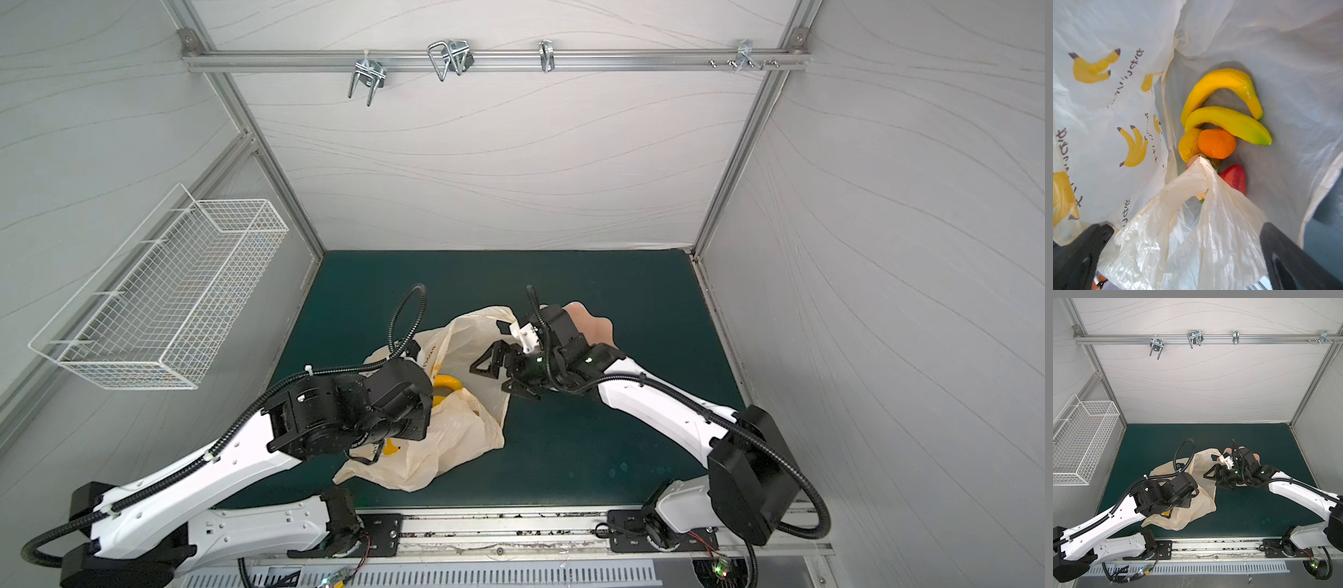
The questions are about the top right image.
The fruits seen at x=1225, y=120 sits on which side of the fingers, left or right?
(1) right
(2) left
1
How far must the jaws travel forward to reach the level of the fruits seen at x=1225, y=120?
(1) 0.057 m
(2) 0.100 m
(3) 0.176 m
3
